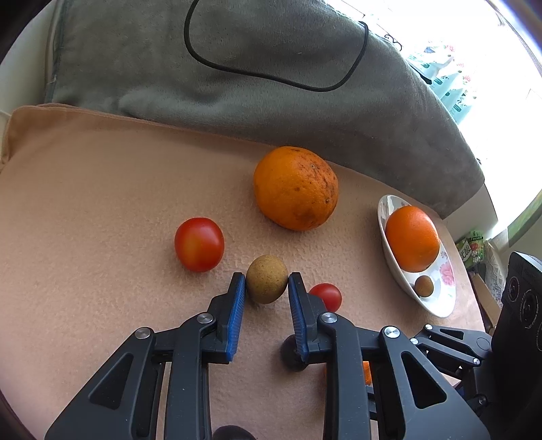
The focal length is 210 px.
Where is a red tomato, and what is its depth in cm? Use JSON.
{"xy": [198, 239], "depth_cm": 11.3}
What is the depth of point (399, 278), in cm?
17.2
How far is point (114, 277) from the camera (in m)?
0.097
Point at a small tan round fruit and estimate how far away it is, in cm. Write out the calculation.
Position in the image: (268, 272)
Opposite edges: (246, 279), (287, 279)
Apparent size = 287 − 246 = 41 px
True size ≈ 2.4 cm
Depth = focal length × true size ÷ apparent size = 210 × 2.4 ÷ 41 = 12.3 cm
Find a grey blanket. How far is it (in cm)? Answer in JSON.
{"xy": [371, 124], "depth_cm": 19.2}
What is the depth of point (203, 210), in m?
0.152
